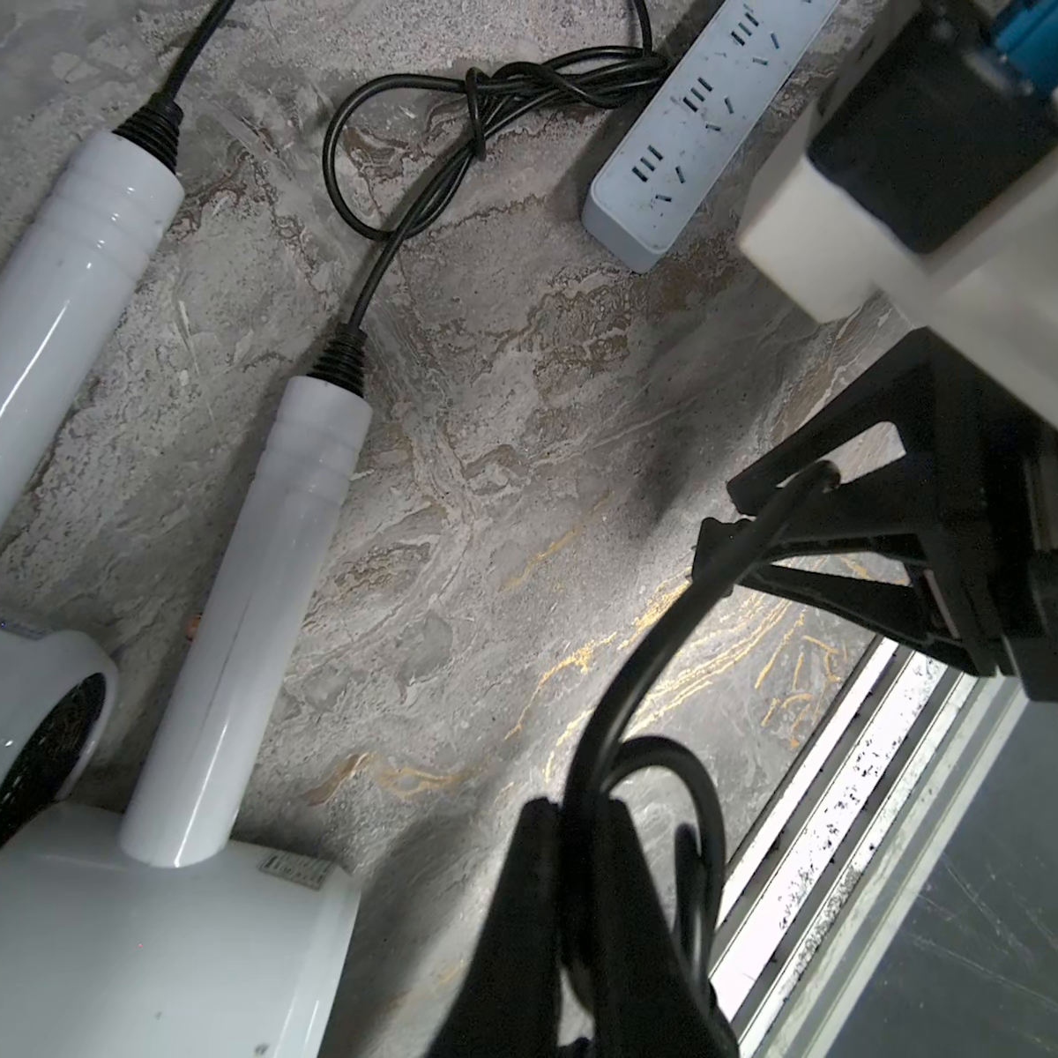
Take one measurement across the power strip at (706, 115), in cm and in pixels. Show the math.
Physical span: about 4.2 cm
Edge pixels: (664, 85), (742, 140)
Apparent span = sqrt((742 - 664)^2 + (140 - 85)^2) = 95 px
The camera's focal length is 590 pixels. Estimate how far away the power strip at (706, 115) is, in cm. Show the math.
Distance = focal length * physical span / apparent span = 590 * 4.2 / 95 = 26.1 cm
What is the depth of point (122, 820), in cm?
20.7
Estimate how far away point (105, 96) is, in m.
0.246
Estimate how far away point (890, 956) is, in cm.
29.1
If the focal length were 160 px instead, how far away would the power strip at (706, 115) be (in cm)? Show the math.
Distance = focal length * physical span / apparent span = 160 * 4.2 / 95 = 7.1 cm
